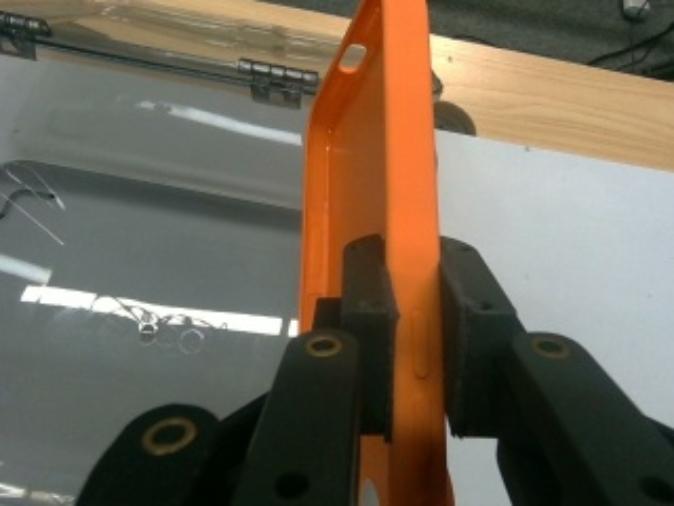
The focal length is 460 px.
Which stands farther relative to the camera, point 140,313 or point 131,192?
point 131,192

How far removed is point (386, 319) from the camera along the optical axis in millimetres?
72

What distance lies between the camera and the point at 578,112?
12.79 inches

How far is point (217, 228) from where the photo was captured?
0.255m

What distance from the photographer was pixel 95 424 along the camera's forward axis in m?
0.218

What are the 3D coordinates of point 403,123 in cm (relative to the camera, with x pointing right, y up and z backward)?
(1.3, 2.5, -8.9)

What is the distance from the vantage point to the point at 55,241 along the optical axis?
0.812ft

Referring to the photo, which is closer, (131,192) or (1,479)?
(1,479)

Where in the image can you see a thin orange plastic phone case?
[382,180]

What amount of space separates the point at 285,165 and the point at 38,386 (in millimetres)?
166

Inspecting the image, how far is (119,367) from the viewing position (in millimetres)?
227

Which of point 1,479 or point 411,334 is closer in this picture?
point 411,334

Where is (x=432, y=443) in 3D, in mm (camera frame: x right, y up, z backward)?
(16, -31, -74)

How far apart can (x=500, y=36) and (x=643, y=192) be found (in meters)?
1.093

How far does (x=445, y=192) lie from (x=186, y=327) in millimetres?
163

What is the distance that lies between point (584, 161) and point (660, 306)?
9.9cm

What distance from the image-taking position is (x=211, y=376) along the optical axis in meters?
0.228

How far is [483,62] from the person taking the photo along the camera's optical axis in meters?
0.335
